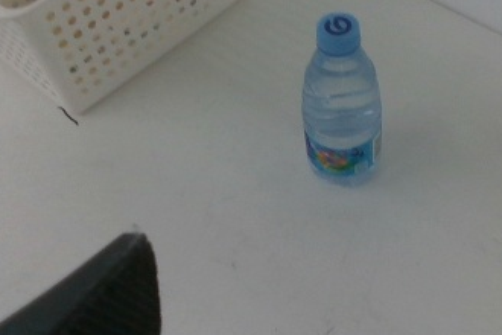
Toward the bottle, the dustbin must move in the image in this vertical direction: down.
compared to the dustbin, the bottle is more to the right in this shot.
